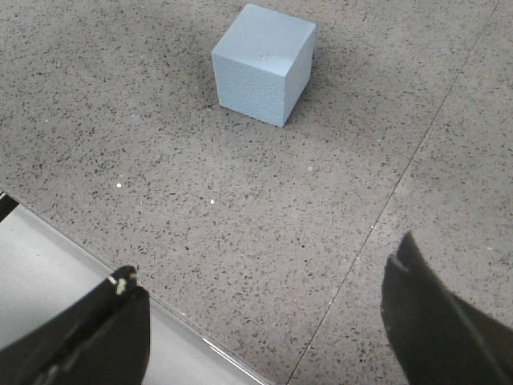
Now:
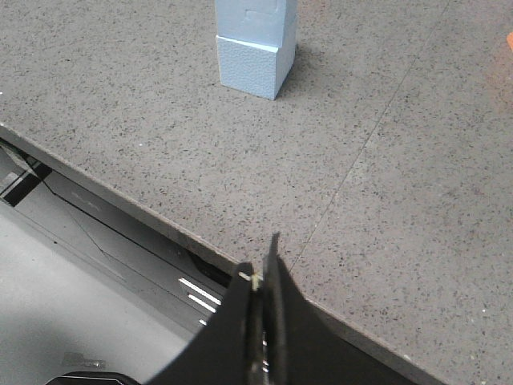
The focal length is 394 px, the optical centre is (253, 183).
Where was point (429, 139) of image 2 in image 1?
[475, 184]
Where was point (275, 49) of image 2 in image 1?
[284, 72]
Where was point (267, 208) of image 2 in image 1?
[269, 275]
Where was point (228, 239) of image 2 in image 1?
[220, 319]
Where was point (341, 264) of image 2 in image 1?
[361, 359]
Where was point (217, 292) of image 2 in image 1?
hidden
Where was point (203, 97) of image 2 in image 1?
[198, 123]
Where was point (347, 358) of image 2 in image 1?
on the gripper
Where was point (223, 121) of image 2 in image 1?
[219, 155]
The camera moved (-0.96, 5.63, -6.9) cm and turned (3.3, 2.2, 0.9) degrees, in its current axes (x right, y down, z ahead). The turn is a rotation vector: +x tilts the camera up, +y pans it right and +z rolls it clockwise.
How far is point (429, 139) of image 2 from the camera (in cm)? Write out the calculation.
Match in image 1: (475, 184)
Lens distortion: small
Without the rotation = (475, 184) rotated by (-3.3, -2.2, -0.9) degrees = (456, 203)
Parallax in y = 203 - 139 = 64 px
Pixels from centre = 203 - 183 = 20 px
Depth = (focal length * move down - pixels from centre * move ahead) / parallax = (394 * 5.63 - 20 * (-6.9)) / 64 = (2218.22 - (-138)) / 64 = 2356.22 / 64 = 36.8 cm
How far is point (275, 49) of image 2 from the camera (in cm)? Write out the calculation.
Match in image 1: (284, 72)
Lens distortion: small
Without the rotation = (284, 72) rotated by (-3.3, -2.2, -0.9) degrees = (267, 96)
Parallax in y = 96 - 49 = 47 px
Pixels from centre = 96 - 183 = -87 px
Depth = (focal length * move down - pixels from centre * move ahead) / parallax = (394 * 5.63 - (-87) * (-6.9)) / 47 = (2218.22 - 600.3) / 47 = 1617.92 / 47 = 34.4 cm
